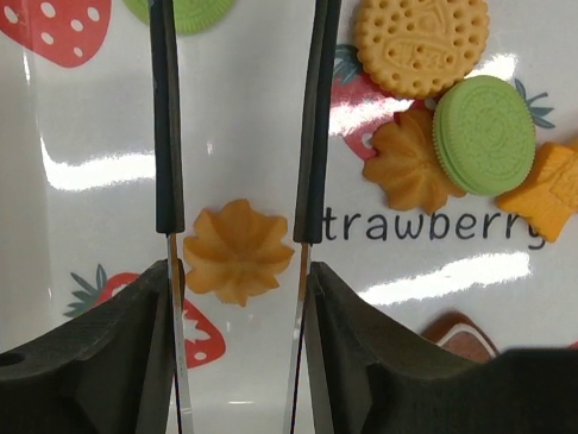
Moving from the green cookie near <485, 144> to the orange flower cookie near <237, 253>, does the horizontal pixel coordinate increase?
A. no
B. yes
A. no

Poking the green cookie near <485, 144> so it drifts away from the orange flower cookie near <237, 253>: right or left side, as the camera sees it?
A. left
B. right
A. left

